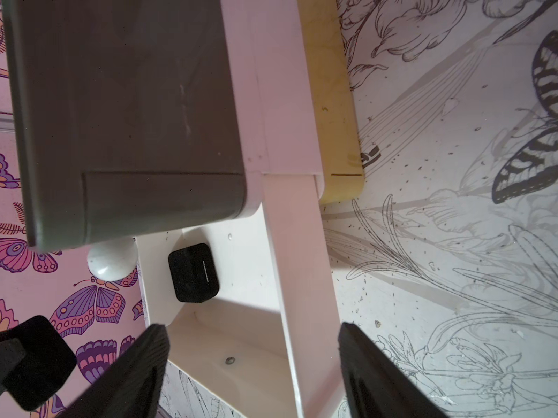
- Need depth of point [323, 196] from the camera.
(A) 313 millimetres
(B) 165 millimetres
- (B) 165 millimetres
- What's the camera depth reading for point [326, 306]?
(A) 77 millimetres
(B) 150 millimetres
- (B) 150 millimetres
- How far are point [112, 356] and point [323, 196] from each other?
(A) 436 millimetres
(B) 765 millimetres
(C) 2355 millimetres
(D) 1343 millimetres
- (B) 765 millimetres
- hey which is further back, point [236, 43] or point [87, 224]
(A) point [87, 224]
(B) point [236, 43]
- (B) point [236, 43]
- How far into the scene is point [127, 324], counting from the camera?
(A) 1925 millimetres
(B) 373 millimetres
(C) 1114 millimetres
(D) 645 millimetres
- (D) 645 millimetres
- Given 400 millimetres, is point [112, 356] nearer the camera than that?
(A) Yes
(B) No
- (B) No
